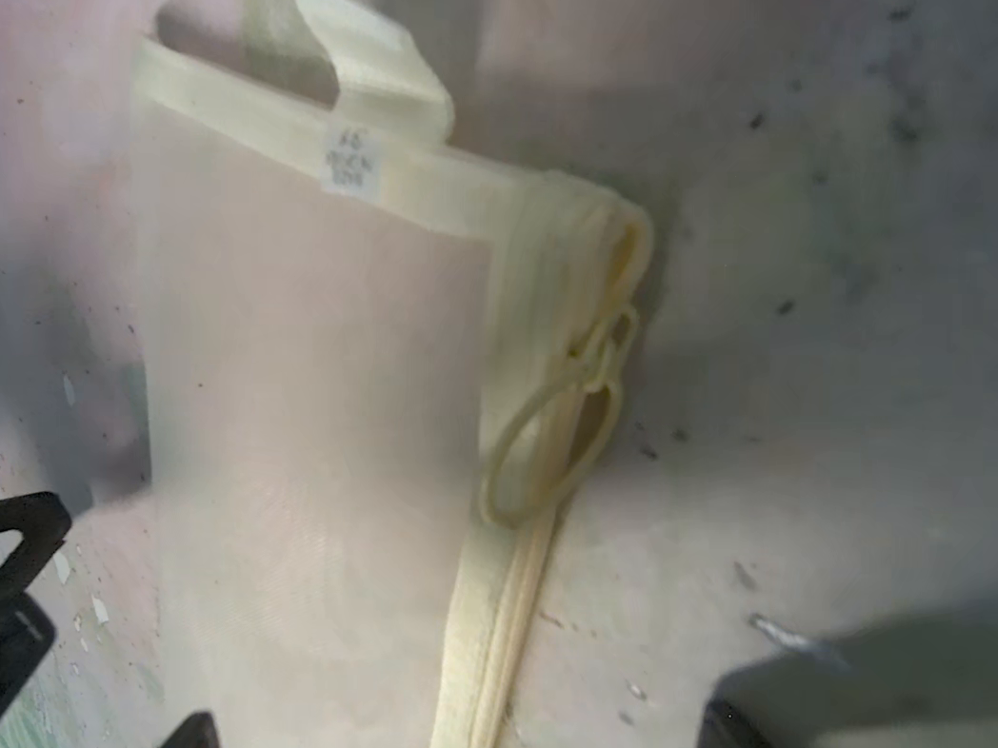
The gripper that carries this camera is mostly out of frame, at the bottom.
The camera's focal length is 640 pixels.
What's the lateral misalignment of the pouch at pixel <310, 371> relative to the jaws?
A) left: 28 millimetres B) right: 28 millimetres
A
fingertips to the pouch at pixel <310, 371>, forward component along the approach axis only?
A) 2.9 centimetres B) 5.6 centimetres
B
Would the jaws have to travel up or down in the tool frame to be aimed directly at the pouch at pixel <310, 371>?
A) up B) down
A
